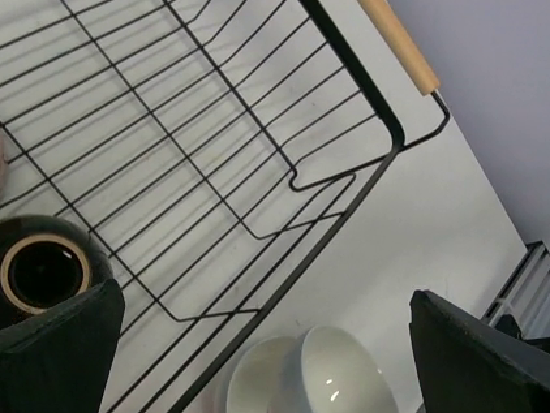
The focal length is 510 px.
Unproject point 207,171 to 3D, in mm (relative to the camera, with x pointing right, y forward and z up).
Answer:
(-67, 519, 35)

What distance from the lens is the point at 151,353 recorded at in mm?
432

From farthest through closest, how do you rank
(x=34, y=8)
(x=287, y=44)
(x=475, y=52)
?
(x=475, y=52), (x=287, y=44), (x=34, y=8)

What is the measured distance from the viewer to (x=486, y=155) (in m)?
0.851

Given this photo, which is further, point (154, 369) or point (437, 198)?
point (437, 198)

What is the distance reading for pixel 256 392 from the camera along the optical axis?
474 millimetres

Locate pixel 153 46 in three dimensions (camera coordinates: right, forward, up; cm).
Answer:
(-12.2, 52.5, 16.1)

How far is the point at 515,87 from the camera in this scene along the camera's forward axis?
30.45 inches

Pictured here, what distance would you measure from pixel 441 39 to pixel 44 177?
0.645m

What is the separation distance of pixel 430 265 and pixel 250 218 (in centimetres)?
28.1

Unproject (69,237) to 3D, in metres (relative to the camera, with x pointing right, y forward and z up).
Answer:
(-0.138, 0.344, -0.021)

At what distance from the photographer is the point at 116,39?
50.3 centimetres

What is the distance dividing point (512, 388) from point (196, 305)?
41.0 centimetres

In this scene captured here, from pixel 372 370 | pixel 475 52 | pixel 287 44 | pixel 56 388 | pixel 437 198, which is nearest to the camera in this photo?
pixel 56 388

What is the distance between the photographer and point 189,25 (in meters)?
0.557

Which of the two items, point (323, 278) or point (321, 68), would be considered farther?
point (321, 68)

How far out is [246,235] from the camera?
523mm

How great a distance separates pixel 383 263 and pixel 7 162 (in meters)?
0.422

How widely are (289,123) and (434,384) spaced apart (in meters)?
0.503

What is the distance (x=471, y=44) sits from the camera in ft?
2.589

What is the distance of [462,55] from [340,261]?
1.410ft

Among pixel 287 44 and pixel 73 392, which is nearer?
pixel 73 392

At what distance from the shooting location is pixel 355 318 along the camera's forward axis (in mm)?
573
